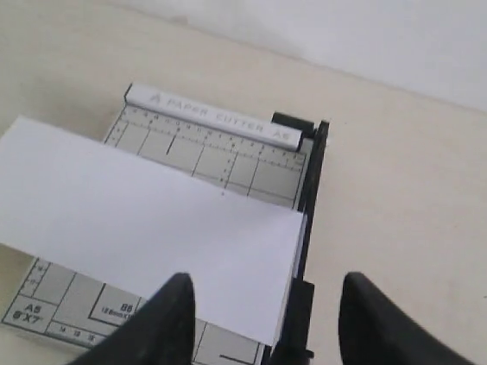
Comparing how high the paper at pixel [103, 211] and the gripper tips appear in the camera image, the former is higher.
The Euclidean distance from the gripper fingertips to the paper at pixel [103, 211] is 10.1 inches.
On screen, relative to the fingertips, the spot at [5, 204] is higher.
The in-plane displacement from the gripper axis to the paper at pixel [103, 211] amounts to 5.1 inches left and 2.5 inches down.
